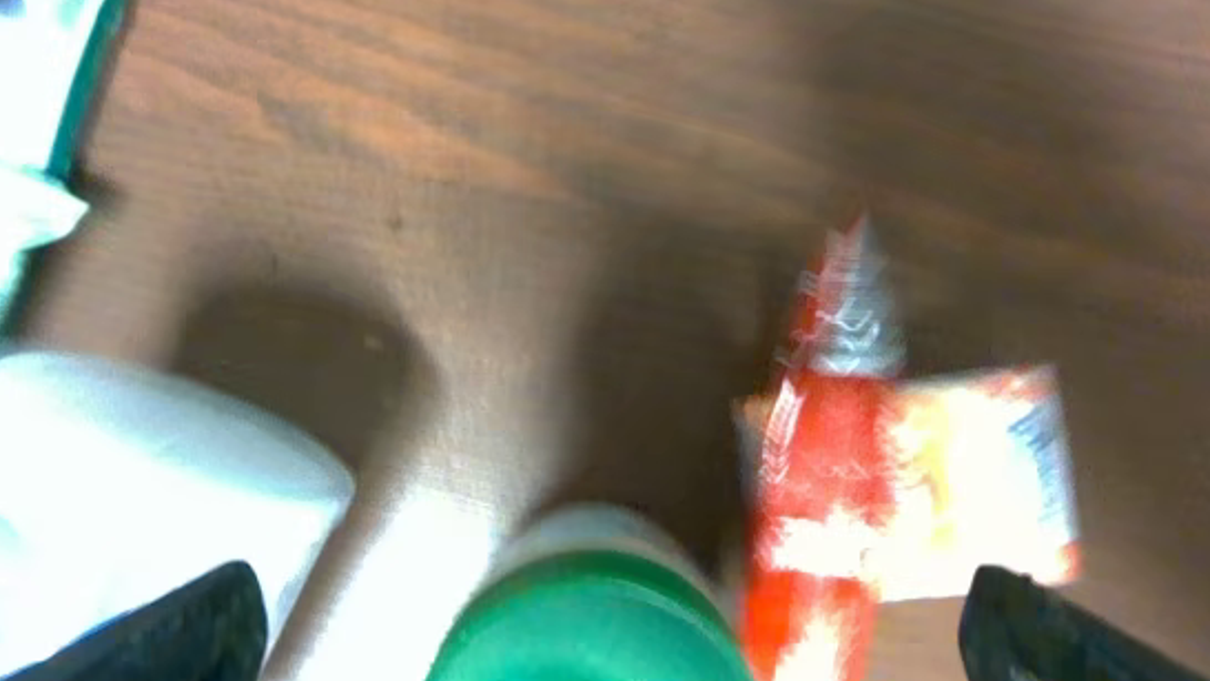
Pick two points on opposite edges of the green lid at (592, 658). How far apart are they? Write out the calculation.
Actual size ≈ 5.3 cm
Endpoints: (437, 658), (741, 658)
Apparent size = 741 - 437 = 304 px
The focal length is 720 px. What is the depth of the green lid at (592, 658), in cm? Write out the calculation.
Distance from the camera = focal length × actual size / apparent size = 720 × 5.3 / 304 = 12.6 cm
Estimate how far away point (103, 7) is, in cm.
21.1
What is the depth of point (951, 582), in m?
0.184
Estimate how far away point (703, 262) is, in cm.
21.3
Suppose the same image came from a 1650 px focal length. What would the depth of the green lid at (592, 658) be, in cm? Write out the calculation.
Distance from the camera = focal length × actual size / apparent size = 1650 × 5.3 / 304 = 28.8 cm
